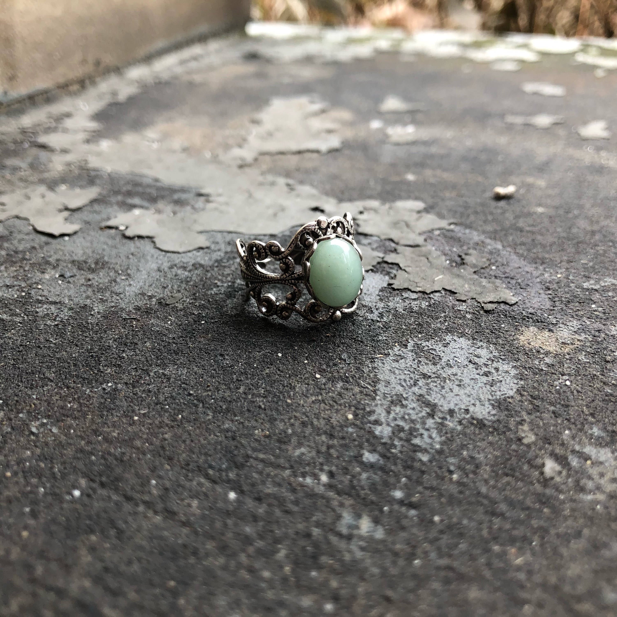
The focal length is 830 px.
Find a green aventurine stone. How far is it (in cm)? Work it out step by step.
Pixel: (335, 272)
Opposite edges: (334, 238), (337, 306)
Apparent size = √((337 − 334)² + (306 − 238)²) = 68 px
True size ≈ 1.1 cm
Depth = focal length × true size / apparent size = 830 × 1.1 / 68 = 13.4 cm
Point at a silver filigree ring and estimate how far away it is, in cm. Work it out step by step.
Pixel: (298, 270)
Opposite edges: (244, 280), (360, 263)
Apparent size = √((360 − 244)² + (280 − 263)²) = 117 px
True size ≈ 2.0 cm
Depth = focal length × true size / apparent size = 830 × 2.0 / 117 = 14.2 cm
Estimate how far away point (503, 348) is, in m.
0.14
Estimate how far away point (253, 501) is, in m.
0.12
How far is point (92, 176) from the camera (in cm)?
19.8
